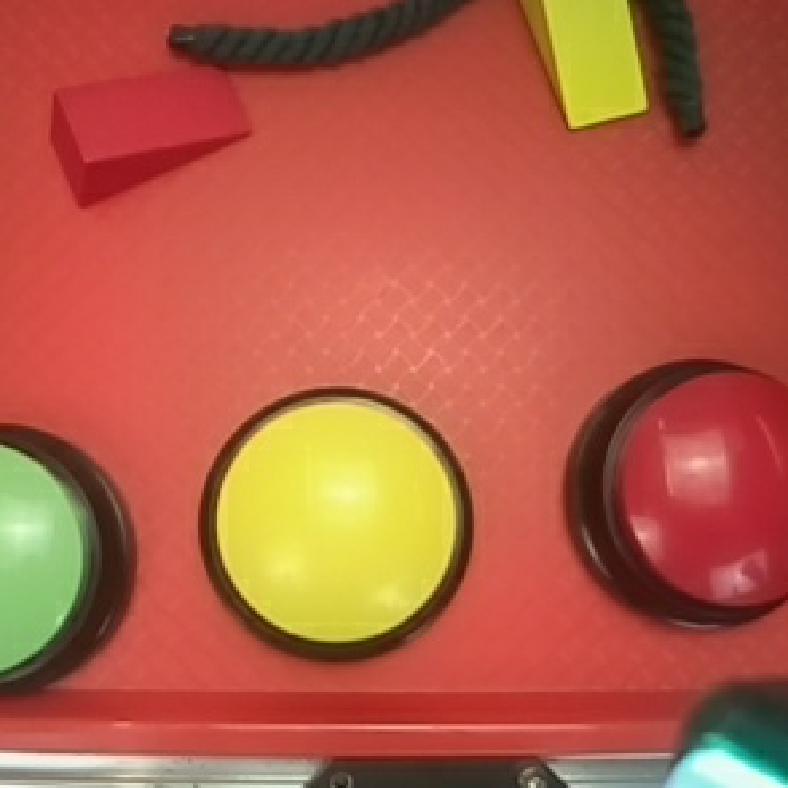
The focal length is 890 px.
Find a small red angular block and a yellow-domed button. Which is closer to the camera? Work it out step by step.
Small red angular block: at (127, 129), depth: about 29.7 cm
Yellow-domed button: at (336, 513), depth: about 25.8 cm
Compare the depths: 25.8 < 29.7
Answer: yellow-domed button
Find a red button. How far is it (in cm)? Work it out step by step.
Pixel: (730, 467)
Opposite edges: (676, 590), (779, 384)
Size in the image = sqrt((779 - 676)^2 + (590 - 384)^2) = 230 px
True size: about 7.5 cm
Depth = focal length * true size / size in the image = 890 * 7.5 / 230 = 29.0 cm
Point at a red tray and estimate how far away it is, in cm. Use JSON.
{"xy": [414, 239], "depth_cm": 30.8}
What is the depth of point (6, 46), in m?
0.312
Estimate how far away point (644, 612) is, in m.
0.291
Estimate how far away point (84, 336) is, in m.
0.302
